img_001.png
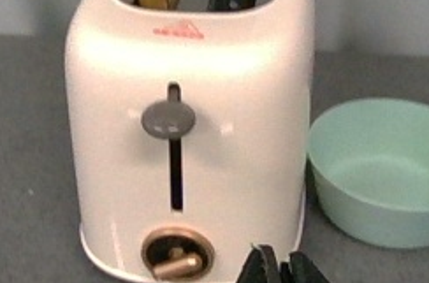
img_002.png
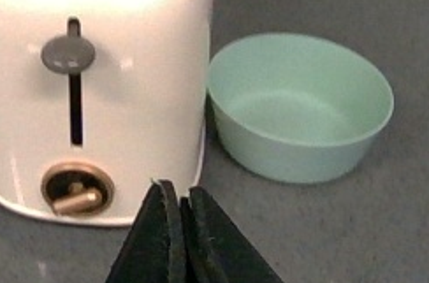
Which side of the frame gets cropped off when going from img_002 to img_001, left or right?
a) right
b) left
a
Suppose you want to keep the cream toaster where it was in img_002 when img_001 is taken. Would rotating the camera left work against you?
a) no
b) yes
b
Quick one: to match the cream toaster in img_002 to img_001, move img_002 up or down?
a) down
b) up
a
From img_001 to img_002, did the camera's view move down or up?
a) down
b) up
a
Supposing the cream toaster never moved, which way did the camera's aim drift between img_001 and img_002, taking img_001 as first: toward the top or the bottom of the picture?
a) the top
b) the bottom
b
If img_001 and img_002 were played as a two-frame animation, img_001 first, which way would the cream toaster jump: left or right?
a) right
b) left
b
